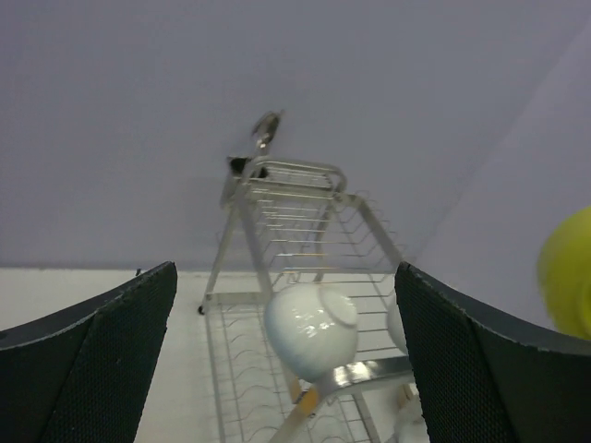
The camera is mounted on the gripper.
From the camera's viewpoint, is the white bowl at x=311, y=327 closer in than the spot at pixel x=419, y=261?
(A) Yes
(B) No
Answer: A
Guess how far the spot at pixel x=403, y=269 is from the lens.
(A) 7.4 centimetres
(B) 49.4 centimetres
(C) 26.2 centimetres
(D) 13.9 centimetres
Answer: D
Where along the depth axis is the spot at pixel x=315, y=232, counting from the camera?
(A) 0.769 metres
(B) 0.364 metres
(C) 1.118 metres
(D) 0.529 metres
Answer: A
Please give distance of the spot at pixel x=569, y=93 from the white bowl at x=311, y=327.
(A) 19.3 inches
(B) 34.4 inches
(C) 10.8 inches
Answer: B
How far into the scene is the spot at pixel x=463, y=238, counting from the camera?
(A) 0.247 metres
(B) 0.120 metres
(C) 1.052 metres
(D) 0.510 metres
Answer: C
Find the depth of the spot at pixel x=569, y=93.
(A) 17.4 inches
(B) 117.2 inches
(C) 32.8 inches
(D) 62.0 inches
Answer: C
